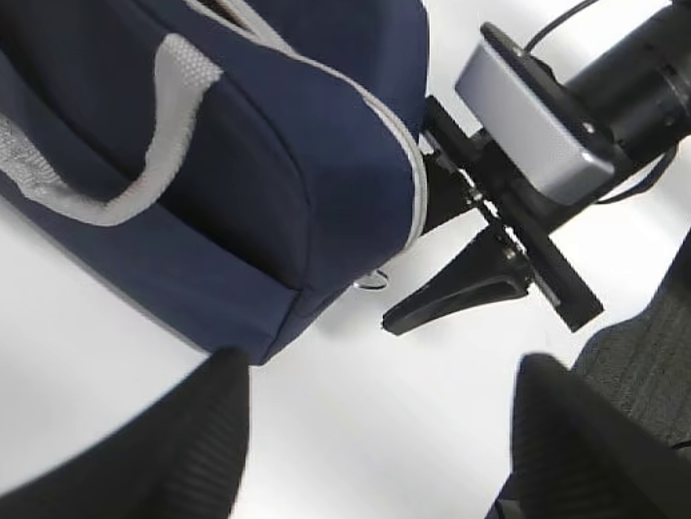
Of the spot at pixel [351, 448] and the spot at pixel [494, 158], the shallower in depth is the spot at pixel [494, 158].
The spot at pixel [111, 347] is at a depth of 38 centimeters.
The camera depth at the spot at pixel [538, 310] is 44 centimeters.
As for the spot at pixel [587, 362] and the spot at pixel [528, 248], the farther away is the spot at pixel [587, 362].
As the crow flies, the spot at pixel [587, 362] to the spot at pixel [358, 266] is 101 centimeters.
From the look of it, the spot at pixel [358, 266] is 24 centimeters from the camera.
